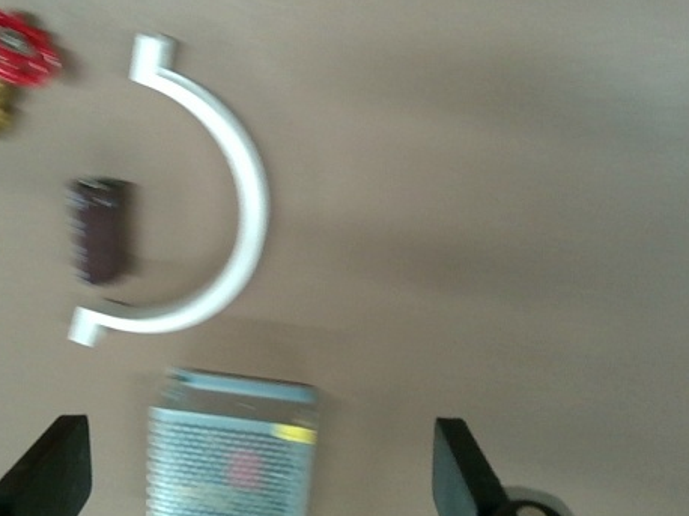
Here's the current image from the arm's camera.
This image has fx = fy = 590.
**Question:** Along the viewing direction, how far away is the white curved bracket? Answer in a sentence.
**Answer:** It's roughly 0.316 m from the lens.

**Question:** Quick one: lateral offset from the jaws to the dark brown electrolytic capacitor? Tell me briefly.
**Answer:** Estimate: 0.108 m to the left.

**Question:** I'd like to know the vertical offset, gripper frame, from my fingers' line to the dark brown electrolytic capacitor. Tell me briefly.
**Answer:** About 0.064 m up.

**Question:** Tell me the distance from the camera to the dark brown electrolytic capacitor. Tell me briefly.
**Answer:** Roughly 0.344 m from the viewpoint.

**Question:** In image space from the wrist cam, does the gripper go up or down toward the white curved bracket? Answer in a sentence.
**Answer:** The answer is up.

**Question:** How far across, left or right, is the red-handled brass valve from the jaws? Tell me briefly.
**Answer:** From here, 0.139 m to the left.

